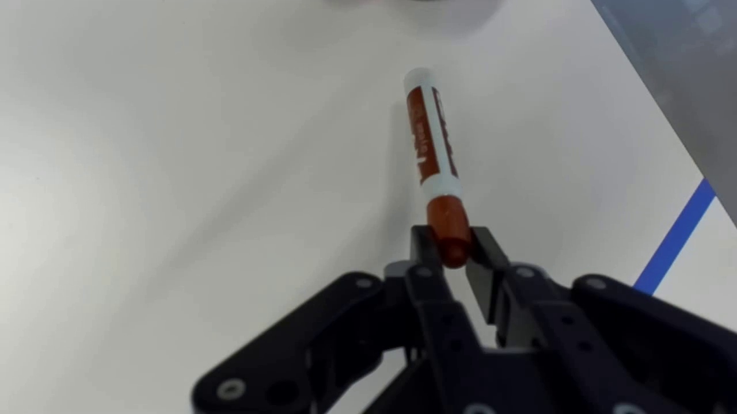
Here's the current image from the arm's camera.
- How much is the width of the marker seen at (439,173)? Reply in plain English.
- The marker seen at (439,173): about 16 mm.
- What's the depth of the marker seen at (439,173) in this frame? Reply in plain English.
- Around 188 mm.
